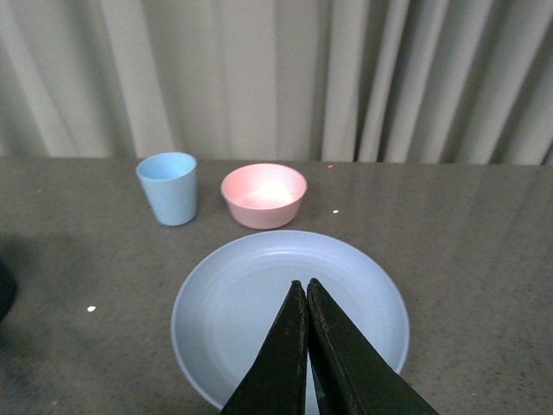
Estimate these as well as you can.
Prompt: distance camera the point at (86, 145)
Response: 64.9 centimeters

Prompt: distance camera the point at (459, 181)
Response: 60.3 centimeters

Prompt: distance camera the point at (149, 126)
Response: 61.3 centimeters

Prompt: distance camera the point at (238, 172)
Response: 53.1 centimeters

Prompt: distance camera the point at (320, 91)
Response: 58.8 centimeters

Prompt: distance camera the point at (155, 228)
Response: 48.6 centimeters

